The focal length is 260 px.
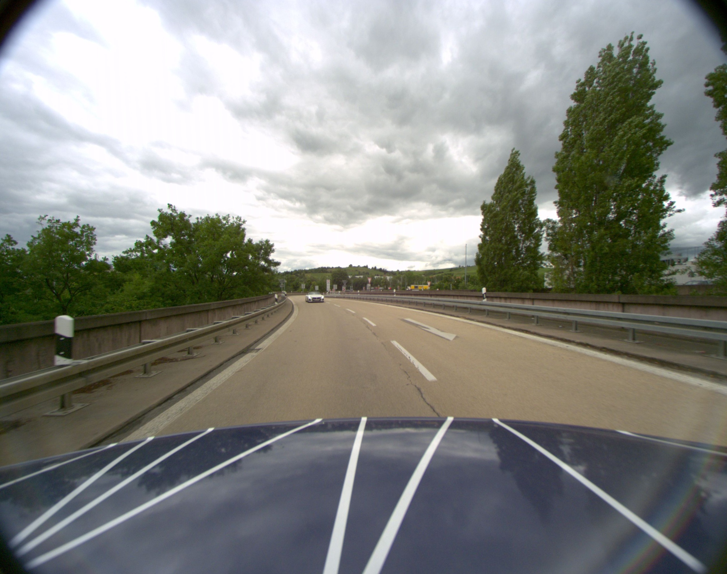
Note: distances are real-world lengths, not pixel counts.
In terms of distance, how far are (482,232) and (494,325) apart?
779 inches

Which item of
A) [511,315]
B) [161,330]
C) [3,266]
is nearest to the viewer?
[161,330]

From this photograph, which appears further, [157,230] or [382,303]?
[382,303]

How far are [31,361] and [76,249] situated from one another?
15973mm

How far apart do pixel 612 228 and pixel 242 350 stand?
69.7 ft

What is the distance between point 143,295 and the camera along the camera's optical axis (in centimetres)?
1371

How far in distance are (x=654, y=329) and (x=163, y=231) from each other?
2390 cm

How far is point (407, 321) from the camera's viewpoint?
11713 mm

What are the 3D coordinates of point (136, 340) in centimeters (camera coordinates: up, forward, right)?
(-110, 553, -496)

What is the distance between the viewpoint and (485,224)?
1021 inches

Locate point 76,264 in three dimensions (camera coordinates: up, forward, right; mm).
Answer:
(1373, 13972, -15779)

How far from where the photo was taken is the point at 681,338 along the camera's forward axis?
14.7 ft

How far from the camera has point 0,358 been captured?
3338 millimetres

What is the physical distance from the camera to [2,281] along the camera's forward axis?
1157 centimetres

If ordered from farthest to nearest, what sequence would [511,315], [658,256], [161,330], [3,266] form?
1. [658,256]
2. [3,266]
3. [511,315]
4. [161,330]

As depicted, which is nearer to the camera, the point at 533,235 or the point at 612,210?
the point at 612,210

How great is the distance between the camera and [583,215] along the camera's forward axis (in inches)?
688

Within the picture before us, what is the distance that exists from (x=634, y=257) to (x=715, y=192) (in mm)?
4899

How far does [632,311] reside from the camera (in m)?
6.39

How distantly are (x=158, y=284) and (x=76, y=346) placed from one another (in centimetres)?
1382

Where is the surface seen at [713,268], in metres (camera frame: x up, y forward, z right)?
(0.91, 10.62, 14.52)

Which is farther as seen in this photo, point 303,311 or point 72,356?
point 303,311

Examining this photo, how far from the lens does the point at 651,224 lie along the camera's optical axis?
48.8 ft
